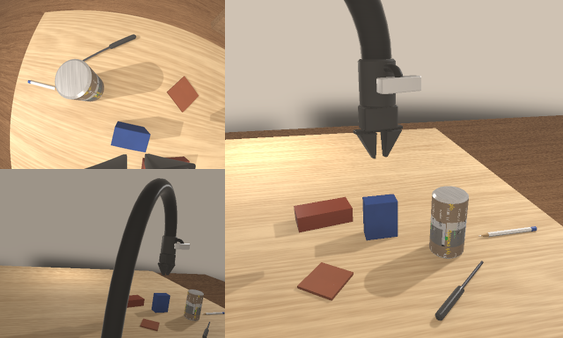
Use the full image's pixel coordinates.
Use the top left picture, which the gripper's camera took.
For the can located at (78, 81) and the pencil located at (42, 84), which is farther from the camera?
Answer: It's the pencil.
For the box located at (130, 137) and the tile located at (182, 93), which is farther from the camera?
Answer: It's the tile.
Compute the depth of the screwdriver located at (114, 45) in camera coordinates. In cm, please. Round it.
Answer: 31cm.
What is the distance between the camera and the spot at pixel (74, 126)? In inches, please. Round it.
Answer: Maybe 12in.
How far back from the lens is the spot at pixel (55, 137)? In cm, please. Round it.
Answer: The depth is 30cm.
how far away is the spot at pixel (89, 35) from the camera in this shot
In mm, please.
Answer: About 336mm from the camera.
